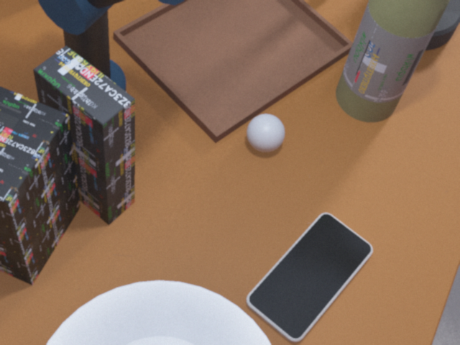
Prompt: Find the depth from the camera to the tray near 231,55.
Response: Approximately 91.7 centimeters

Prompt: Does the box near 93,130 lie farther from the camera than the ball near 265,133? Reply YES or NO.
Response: NO

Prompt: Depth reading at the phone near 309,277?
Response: Approximately 76.6 centimeters

